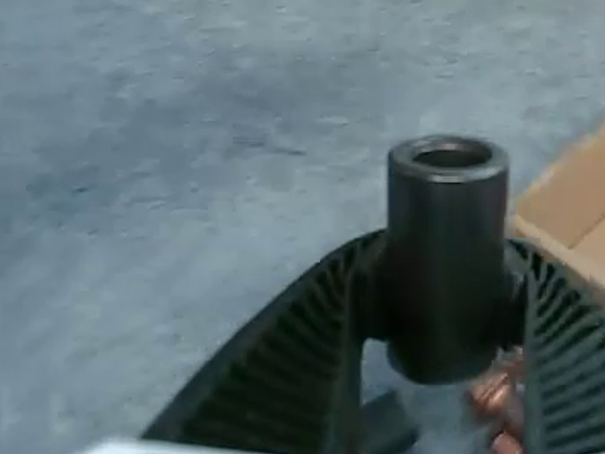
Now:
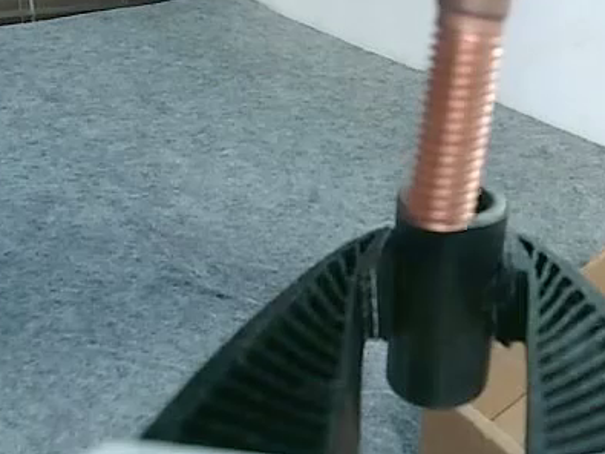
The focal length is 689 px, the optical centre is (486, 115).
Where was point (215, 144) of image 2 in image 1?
[272, 3]
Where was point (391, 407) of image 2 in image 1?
hidden
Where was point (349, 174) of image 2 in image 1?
[408, 17]
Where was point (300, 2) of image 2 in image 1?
out of view
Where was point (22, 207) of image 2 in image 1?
[98, 87]
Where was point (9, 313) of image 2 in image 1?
[100, 186]
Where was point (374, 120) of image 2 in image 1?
out of view
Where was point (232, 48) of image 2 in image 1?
out of view
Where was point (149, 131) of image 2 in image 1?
out of view
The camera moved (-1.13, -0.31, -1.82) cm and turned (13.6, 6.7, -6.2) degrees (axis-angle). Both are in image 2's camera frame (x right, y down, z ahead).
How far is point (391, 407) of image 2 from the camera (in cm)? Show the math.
Same point in image 1: hidden, so can't triangulate
Depth by eye ≈ 28.1 cm
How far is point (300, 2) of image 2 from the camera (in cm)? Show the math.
Same point in image 1: out of view, so can't triangulate
Depth by eye ≈ 70.8 cm
